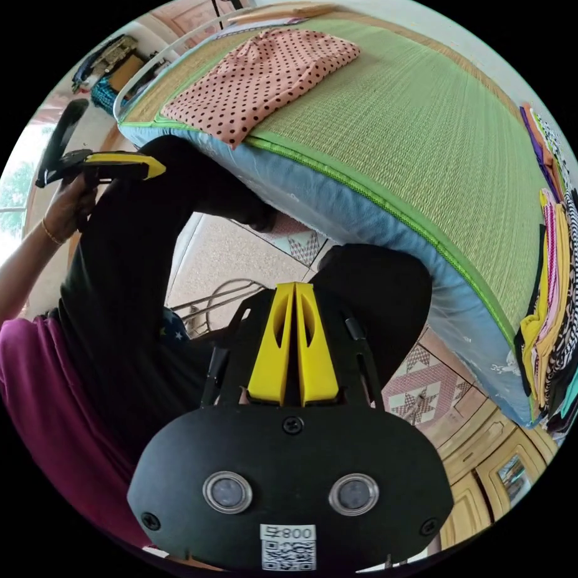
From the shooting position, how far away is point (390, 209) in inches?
6.57

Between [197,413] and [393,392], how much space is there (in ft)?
3.41

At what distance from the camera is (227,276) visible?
88.2cm

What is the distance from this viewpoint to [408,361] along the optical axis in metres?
0.71

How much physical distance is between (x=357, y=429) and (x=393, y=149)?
0.27m

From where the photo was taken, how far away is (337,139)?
168 millimetres

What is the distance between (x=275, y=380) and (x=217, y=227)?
3.202 ft

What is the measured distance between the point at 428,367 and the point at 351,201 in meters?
0.98

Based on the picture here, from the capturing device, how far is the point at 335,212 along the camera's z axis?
227 mm

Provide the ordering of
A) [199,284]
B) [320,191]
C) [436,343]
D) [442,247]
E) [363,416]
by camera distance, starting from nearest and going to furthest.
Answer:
1. [363,416]
2. [442,247]
3. [320,191]
4. [436,343]
5. [199,284]

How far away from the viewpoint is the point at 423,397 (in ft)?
2.26

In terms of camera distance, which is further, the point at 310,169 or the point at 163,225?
the point at 163,225

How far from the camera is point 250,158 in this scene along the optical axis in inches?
8.68

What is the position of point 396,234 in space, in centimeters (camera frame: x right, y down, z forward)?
(13.4, -6.8, 18.7)

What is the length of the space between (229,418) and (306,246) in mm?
777

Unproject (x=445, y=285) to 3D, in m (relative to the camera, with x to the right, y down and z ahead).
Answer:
(0.220, -0.005, 0.186)

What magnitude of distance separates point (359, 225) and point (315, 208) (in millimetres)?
75

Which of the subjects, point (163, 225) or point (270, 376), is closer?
point (270, 376)

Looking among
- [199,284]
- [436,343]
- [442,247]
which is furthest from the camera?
[199,284]

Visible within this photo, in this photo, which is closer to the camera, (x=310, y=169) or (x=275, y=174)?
(x=310, y=169)

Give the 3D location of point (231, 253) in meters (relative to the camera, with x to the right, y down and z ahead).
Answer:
(-0.302, -0.184, 0.870)

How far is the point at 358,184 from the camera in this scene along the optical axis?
6.70 inches

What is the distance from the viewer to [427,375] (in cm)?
68.7
